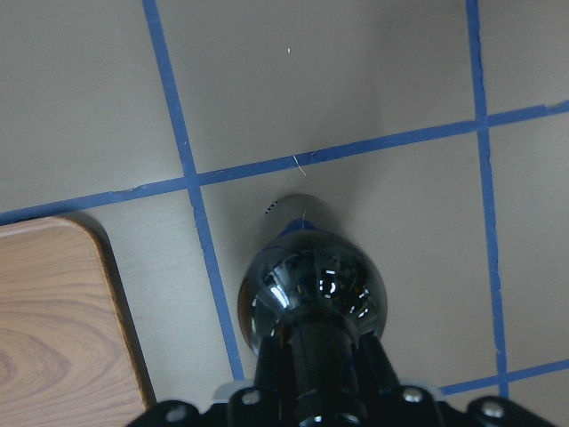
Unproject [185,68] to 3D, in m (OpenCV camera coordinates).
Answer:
(-0.078, -0.112, 0.316)

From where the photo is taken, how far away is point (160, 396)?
371 millimetres

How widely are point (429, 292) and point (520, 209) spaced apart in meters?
0.105

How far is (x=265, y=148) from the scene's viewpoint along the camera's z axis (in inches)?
13.07

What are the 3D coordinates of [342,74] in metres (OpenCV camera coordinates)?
(0.044, -0.111, 0.324)

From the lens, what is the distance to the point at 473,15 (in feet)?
1.054

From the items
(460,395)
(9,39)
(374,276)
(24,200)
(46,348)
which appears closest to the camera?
(374,276)

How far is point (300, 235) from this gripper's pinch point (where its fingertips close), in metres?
0.066

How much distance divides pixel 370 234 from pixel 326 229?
38mm

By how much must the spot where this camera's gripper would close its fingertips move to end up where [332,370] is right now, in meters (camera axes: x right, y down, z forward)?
(0.002, -0.009, -0.031)

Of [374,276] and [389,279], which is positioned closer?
[374,276]

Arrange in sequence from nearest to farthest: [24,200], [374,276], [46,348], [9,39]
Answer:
[374,276]
[9,39]
[24,200]
[46,348]

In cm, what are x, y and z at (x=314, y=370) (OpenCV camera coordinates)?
(0.9, 4.9, 12.9)

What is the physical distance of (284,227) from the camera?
33.9 cm

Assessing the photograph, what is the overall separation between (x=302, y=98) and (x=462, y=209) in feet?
0.543

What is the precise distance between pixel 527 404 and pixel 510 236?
0.567 ft

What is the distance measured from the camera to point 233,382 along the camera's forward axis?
37.3cm

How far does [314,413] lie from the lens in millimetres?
112

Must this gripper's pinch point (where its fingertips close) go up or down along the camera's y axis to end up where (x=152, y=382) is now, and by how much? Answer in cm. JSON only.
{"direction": "down", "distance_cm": 9.2}

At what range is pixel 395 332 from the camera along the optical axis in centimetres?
37.2

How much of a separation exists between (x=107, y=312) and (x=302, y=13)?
0.950ft

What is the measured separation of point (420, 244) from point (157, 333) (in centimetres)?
24.0

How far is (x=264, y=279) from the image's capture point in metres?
0.189

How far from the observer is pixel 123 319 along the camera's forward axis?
1.158 ft

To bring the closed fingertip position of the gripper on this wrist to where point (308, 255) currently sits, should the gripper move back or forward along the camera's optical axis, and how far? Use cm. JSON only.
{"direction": "forward", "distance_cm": 2.8}

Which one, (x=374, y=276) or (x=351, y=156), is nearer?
(x=374, y=276)

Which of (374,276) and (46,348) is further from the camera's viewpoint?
(46,348)
